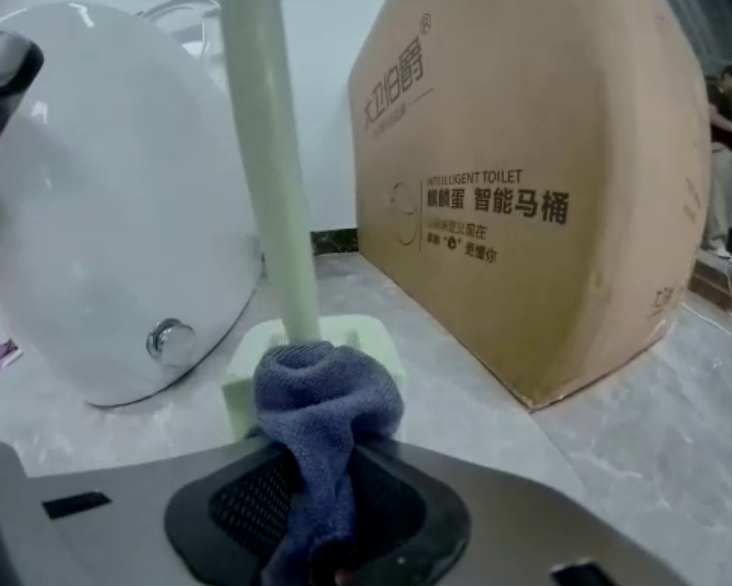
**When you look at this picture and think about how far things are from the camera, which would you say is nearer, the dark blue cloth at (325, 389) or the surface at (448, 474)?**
The surface at (448, 474).

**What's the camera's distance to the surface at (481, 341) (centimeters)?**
Somewhere near 27.6 cm.

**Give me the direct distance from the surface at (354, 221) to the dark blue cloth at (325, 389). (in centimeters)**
Straight line: 85.0 cm.

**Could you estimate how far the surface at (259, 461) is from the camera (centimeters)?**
The camera is 6.1 cm from the surface at (259, 461).

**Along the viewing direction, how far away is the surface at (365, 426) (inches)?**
The camera is 3.3 in from the surface at (365, 426).

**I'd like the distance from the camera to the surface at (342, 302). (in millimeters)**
451 mm, roughly.

